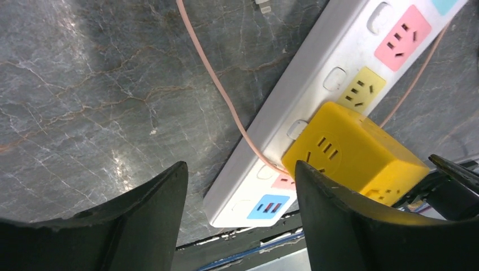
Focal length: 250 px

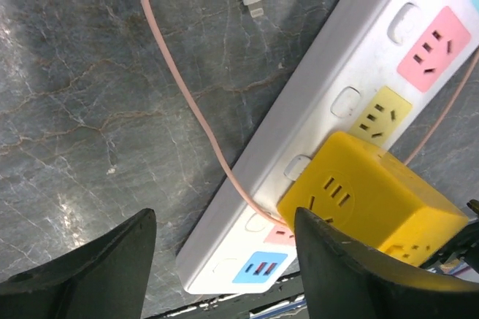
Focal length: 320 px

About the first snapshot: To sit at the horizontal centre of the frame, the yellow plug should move left.
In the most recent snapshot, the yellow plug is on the right.
